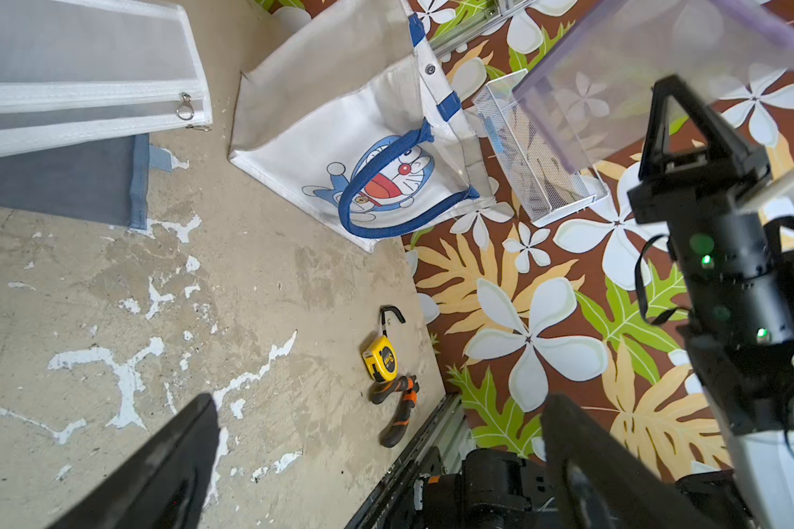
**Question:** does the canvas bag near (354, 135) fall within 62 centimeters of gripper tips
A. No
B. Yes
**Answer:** B

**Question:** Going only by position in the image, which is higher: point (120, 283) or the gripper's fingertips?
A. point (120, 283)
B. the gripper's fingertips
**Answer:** A

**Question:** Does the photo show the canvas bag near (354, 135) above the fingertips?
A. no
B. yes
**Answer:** B

